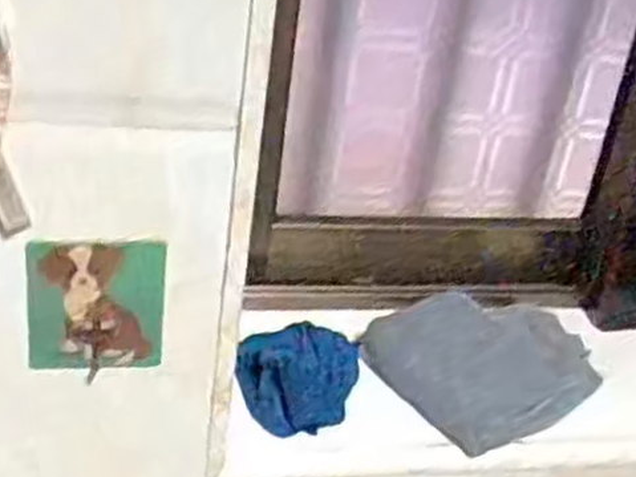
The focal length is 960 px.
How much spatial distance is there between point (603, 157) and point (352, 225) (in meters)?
0.22

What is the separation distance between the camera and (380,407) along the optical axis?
26.89 inches

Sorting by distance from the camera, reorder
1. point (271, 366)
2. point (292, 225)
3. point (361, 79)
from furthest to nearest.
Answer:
point (292, 225)
point (361, 79)
point (271, 366)

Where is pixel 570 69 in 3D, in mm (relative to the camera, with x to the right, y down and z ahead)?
(208, -139, 806)

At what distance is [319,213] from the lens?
32.93 inches

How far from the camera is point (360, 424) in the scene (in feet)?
2.19

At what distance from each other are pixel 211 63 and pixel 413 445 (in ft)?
1.03

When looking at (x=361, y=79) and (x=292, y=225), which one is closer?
(x=361, y=79)

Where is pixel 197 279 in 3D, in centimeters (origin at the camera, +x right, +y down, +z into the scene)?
(-6.9, 2.4, 54.5)

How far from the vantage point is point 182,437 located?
60.3 centimetres

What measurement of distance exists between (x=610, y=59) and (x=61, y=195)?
1.591 feet

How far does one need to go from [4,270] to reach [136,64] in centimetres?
13.5

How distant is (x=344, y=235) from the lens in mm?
851

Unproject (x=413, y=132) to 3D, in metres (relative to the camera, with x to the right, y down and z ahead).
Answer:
(0.078, -0.087, 0.796)

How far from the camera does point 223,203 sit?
0.52 m

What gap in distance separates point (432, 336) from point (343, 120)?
7.37 inches

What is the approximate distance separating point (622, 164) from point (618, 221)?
49 mm

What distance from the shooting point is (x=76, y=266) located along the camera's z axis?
0.52 metres

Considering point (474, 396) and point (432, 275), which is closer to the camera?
point (474, 396)

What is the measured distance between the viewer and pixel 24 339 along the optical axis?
54.0 cm

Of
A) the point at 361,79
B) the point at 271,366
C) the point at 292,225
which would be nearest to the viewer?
the point at 271,366

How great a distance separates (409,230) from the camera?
0.86 m

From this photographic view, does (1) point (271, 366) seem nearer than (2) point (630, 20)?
Yes
